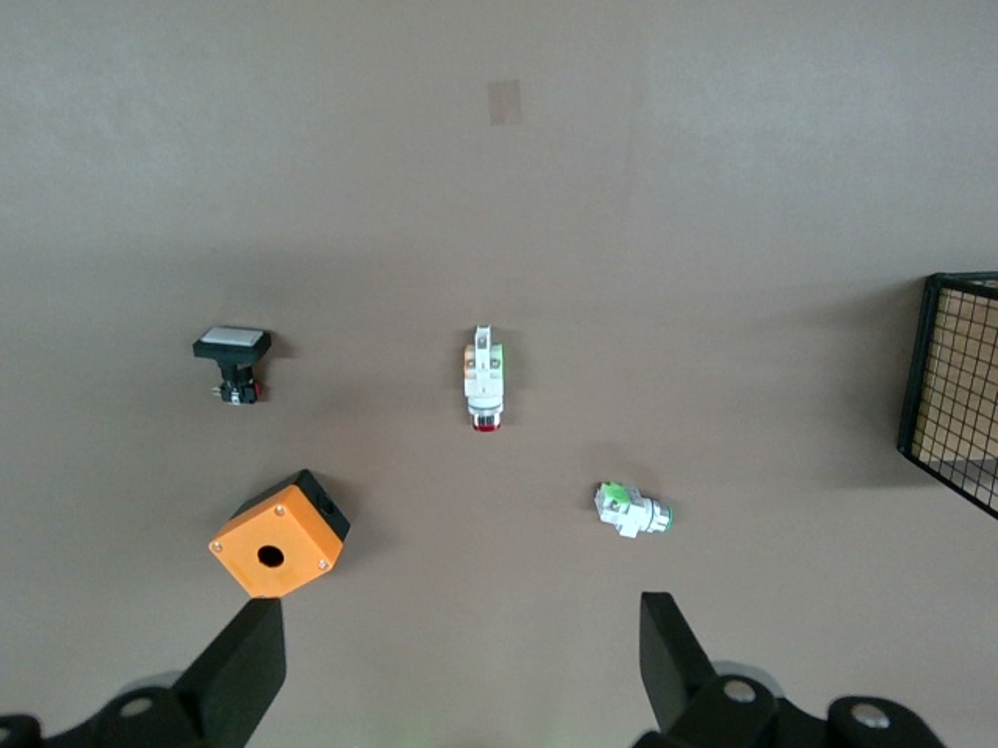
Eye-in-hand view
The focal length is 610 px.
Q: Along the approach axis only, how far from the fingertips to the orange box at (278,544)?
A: 31.3 centimetres
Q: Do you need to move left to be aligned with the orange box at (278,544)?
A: Yes
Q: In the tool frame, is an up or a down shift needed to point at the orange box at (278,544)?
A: Down
